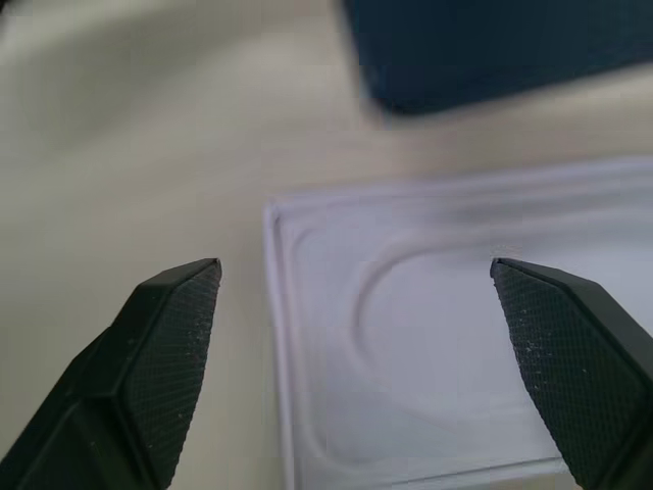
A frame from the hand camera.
How far into the scene is point 293,380, counting from the camera? No need to be exact.
130 mm.

How far into the scene is point 489,244, counting from the camera? No need to be exact.
153 mm.

How far into the scene is point 412,236, counting from the camera? No need to be exact.
157 mm.

How far into the scene is point 605,457, counting from the camera? No need to be exact.
62 mm.

